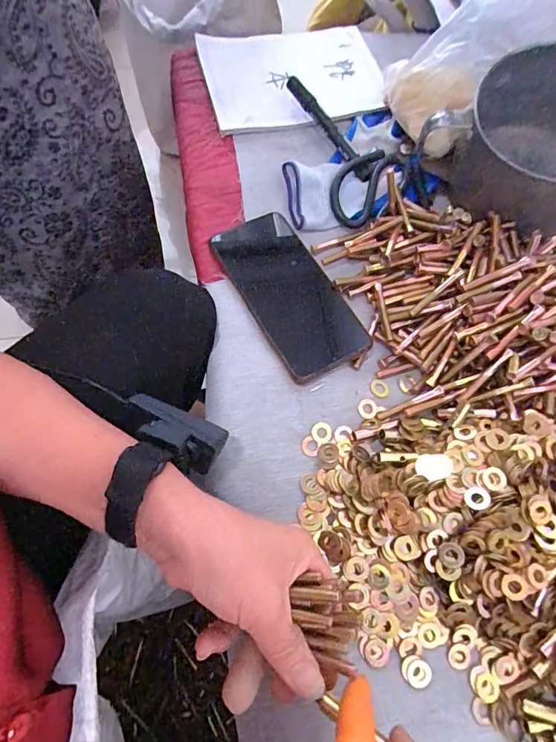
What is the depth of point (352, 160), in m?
0.448
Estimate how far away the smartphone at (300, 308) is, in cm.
38.5
